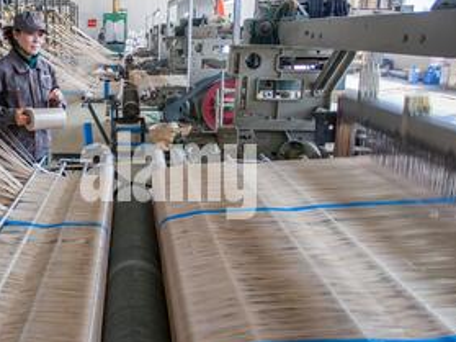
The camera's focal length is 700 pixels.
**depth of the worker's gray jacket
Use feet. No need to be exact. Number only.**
14

